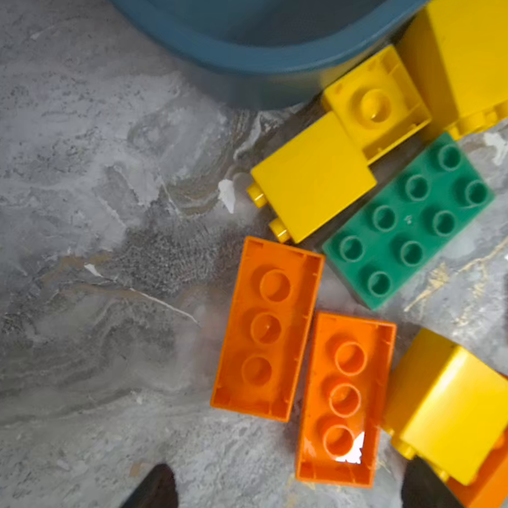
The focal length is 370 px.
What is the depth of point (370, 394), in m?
0.157
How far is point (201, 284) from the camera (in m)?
0.158
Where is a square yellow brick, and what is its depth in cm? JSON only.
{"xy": [453, 404], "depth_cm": 13.7}
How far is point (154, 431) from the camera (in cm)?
15.9
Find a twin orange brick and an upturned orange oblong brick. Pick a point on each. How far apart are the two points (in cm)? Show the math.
Twin orange brick: at (266, 329), depth ≈ 15.0 cm
Upturned orange oblong brick: at (345, 397), depth ≈ 15.7 cm
Difference in the image plane ≈ 4.3 cm
Depth difference = 15.7 − 15.0 = 0.7 cm
Total distance = √(difference in the image plane² + depth difference²) = √(4.3² + 0.7²) = 4.4 cm
